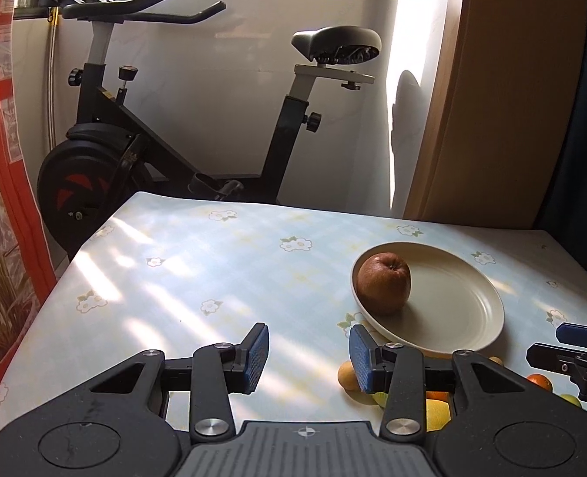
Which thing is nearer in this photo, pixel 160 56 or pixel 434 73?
pixel 434 73

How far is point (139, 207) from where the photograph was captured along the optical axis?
520 mm

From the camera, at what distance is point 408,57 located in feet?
2.102

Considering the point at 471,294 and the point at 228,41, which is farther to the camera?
the point at 228,41

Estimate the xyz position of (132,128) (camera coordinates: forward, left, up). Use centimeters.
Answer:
(78.3, 44.5, 30.7)

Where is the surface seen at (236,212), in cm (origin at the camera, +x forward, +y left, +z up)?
(52.3, 9.4, 4.3)

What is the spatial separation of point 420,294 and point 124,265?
0.380 m

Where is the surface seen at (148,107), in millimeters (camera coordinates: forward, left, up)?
(1017, 521, 471)

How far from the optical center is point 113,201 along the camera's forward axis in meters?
0.844

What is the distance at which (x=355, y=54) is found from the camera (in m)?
0.704

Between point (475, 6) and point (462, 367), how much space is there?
1.872ft

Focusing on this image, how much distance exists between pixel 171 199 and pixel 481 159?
22.76 inches

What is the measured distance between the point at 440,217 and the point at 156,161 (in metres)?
0.733

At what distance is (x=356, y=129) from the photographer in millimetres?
1093

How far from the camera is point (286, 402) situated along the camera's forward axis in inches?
9.92

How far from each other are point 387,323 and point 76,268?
0.401 meters

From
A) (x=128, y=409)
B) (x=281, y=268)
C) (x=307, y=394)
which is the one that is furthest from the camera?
(x=281, y=268)

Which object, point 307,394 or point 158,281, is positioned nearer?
point 307,394

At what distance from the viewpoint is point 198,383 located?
7.7 centimetres

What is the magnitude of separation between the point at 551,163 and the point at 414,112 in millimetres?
327

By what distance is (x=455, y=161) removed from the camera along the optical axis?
1.739 feet

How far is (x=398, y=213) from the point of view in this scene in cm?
71.3

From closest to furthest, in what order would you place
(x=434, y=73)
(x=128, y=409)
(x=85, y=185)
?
(x=128, y=409) < (x=434, y=73) < (x=85, y=185)
